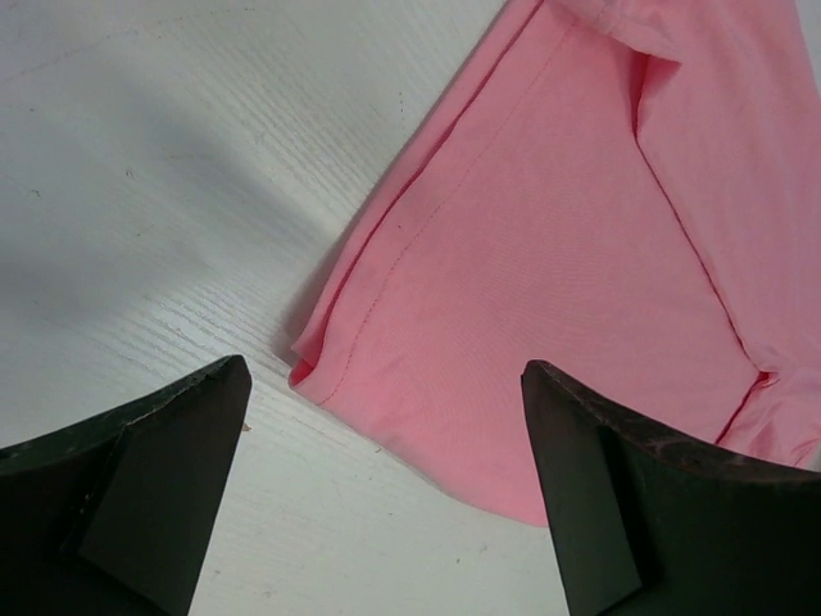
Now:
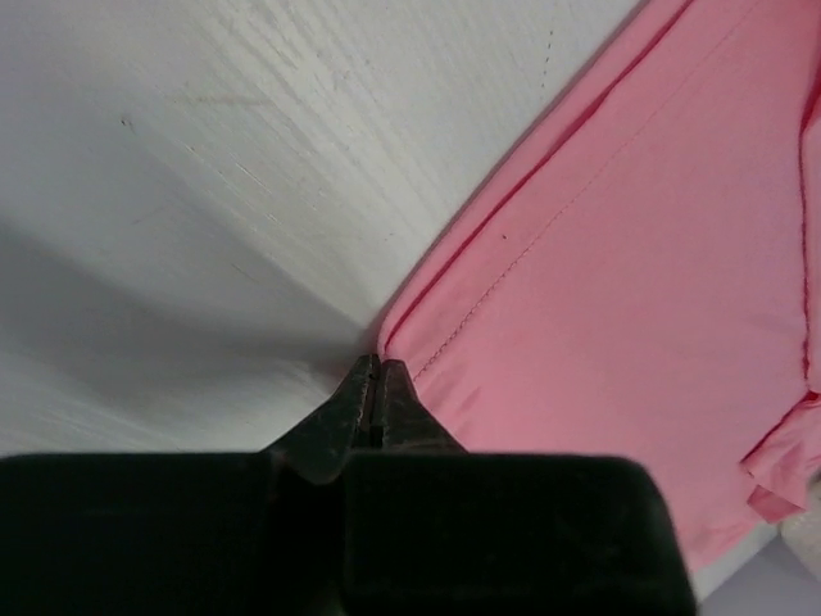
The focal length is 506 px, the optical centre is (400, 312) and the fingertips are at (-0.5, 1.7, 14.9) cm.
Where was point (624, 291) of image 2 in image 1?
[520, 275]
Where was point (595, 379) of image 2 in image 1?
[518, 354]
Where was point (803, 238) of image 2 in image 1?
[680, 224]
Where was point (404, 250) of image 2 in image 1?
[324, 244]
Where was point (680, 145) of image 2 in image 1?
[530, 156]
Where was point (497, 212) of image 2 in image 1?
[390, 211]
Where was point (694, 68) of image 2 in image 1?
[520, 101]
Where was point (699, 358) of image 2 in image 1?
[619, 336]
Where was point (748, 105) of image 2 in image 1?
[579, 124]
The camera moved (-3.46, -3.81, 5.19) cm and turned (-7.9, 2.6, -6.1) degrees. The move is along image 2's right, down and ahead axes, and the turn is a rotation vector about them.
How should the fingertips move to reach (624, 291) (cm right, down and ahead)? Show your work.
In image 1: (520, 275)
Lens distortion: small
Without the rotation = (520, 275) rotated by (7.9, -2.6, 6.1) degrees = (505, 217)
Parallax in x = 505 - 624 = -119 px
Pixels from centre = 505 - 400 = 105 px
Depth = (focal length · move right - pixels from centre · move ahead) / parallax = (506 · (-3.46) - 105 · 5.19) / (-119) = (-1750.76 - 544.95) / (-119) = -2295.71 / (-119) = 19.3 cm
Right of the camera = (x - centre x) · depth / focal length = (624 - 400) · 19.3 / 506 = 8.5 cm
Down from the camera = (y - centre y) · depth / focal length = (291 - 312) · 19.3 / 506 = -0.8 cm
From the fingertips = (right, down, depth) - fingertips = (8.5, -0.8, 19.3) - (-0.5, 1.7, 14.9) = (9.0, -2.5, 4.4) cm
Would the fingertips close on that exact spot? no
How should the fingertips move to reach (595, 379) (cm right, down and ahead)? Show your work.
In image 1: (518, 354)
Lens distortion: small
Without the rotation = (518, 354) rotated by (7.9, -2.6, 6.1) degrees = (492, 295)
Parallax in x = 492 - 595 = -103 px
Pixels from centre = 492 - 400 = 92 px
Depth = (focal length · move right - pixels from centre · move ahead) / parallax = (506 · (-3.46) - 92 · 5.19) / (-103) = (-1750.76 - 477.48) / (-103) = -2228.24 / (-103) = 21.6 cm
Right of the camera = (x - centre x) · depth / focal length = (595 - 400) · 21.6 / 506 = 8.3 cm
Down from the camera = (y - centre y) · depth / focal length = (379 - 312) · 21.6 / 506 = 2.9 cm
From the fingertips = (right, down, depth) - fingertips = (8.3, 2.9, 21.6) - (-0.5, 1.7, 14.9) = (8.8, 1.2, 6.7) cm
Would the fingertips close on that exact spot? no
